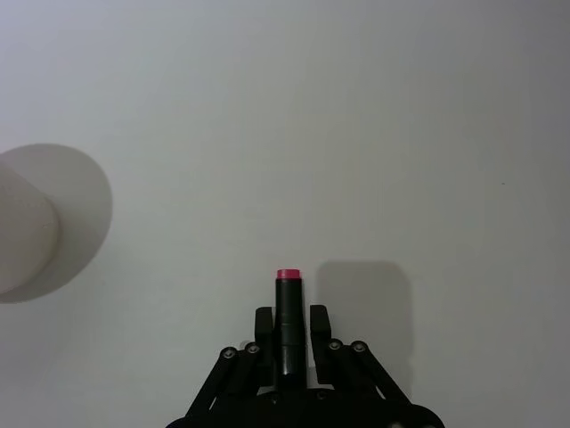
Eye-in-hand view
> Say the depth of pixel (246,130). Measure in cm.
Looks like 21.1 cm.
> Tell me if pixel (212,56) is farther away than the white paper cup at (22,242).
yes
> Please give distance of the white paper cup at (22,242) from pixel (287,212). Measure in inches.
~5.2 in
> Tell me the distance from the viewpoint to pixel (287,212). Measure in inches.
Roughly 7.7 in from the viewpoint.
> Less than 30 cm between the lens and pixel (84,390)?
yes
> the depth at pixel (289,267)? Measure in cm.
18.8 cm from the camera.
